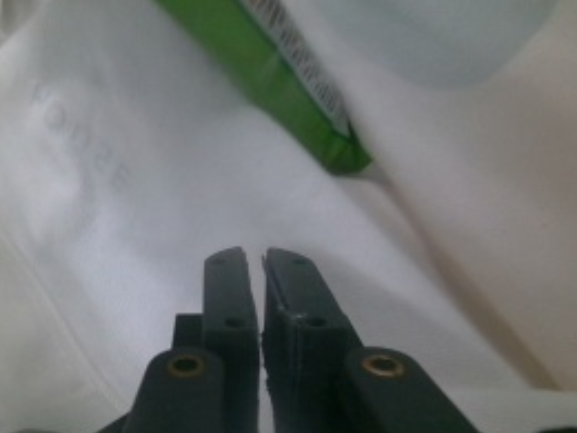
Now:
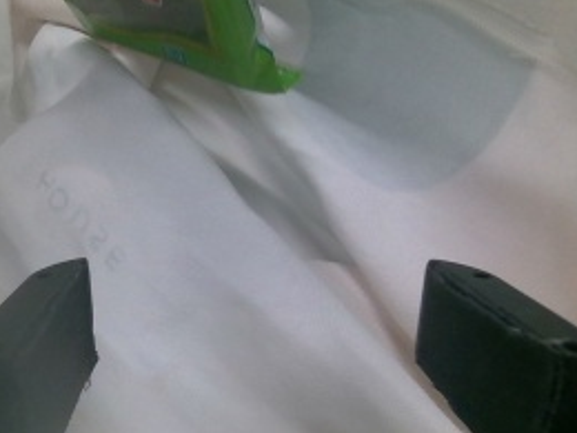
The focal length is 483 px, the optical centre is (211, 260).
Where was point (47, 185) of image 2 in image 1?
[42, 99]
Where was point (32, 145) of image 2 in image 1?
[23, 54]
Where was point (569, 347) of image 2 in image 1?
on the gripper
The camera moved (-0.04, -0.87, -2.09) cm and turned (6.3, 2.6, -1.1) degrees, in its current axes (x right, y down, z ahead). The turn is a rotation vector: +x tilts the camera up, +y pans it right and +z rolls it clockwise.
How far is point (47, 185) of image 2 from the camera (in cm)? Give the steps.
In image 1: (42, 99)
Lens distortion: small
Without the rotation = (42, 99) rotated by (-6.3, -2.6, 1.1) degrees = (25, 151)
Shift in y = 151 - 185 = -34 px
Pixels from centre = 151 - 260 = -109 px
Depth = (focal length × move down - pixels from centre × move ahead) / shift = (483 × (-0.87) - (-109) × (-2.09)) / (-34) = (-420.21 - 227.81) / (-34) = -648.02 / (-34) = 19.1 cm
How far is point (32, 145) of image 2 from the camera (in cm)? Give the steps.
In image 1: (23, 54)
Lens distortion: small
Without the rotation = (23, 54) rotated by (-6.3, -2.6, 1.1) degrees = (9, 107)
Shift in y = 107 - 145 = -38 px
Pixels from centre = 107 - 260 = -153 px
Depth = (focal length × move down - pixels from centre × move ahead) / shift = (483 × (-0.87) - (-153) × (-2.09)) / (-38) = (-420.21 - 319.77) / (-38) = -739.98 / (-38) = 19.5 cm
